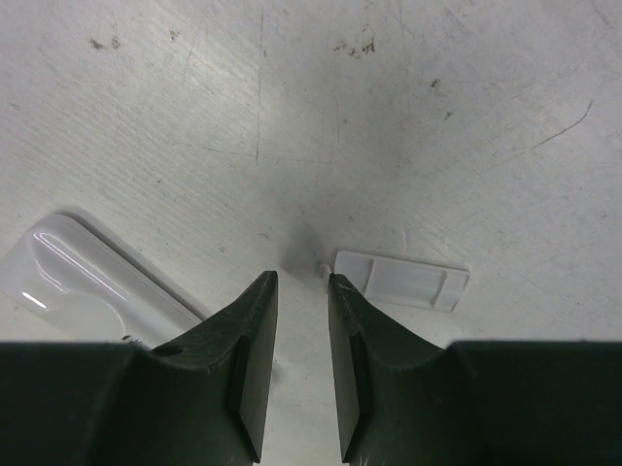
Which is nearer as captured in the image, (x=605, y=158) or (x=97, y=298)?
(x=605, y=158)

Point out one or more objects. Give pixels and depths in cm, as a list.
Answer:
- white battery cover (403, 282): 16.1 cm

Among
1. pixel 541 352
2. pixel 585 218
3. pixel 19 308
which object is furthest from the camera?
pixel 19 308

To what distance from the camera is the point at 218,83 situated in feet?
0.40

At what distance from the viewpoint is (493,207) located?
139 millimetres

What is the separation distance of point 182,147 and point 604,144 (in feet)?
0.47

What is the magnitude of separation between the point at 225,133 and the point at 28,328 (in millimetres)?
158

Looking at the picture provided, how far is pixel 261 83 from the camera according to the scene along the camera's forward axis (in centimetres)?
12.2

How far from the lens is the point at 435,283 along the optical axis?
0.525 ft

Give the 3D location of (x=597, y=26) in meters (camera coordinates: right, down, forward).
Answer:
(0.081, -0.058, 0.107)

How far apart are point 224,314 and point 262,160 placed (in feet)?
0.20

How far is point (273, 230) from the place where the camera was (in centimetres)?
15.2

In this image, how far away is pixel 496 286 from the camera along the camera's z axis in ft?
0.52

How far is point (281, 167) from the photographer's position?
0.14m

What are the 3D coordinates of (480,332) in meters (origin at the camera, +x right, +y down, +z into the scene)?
(0.078, 0.046, 0.173)

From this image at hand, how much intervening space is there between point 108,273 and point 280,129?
0.300 feet

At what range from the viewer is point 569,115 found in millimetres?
120

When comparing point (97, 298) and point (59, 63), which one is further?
point (97, 298)
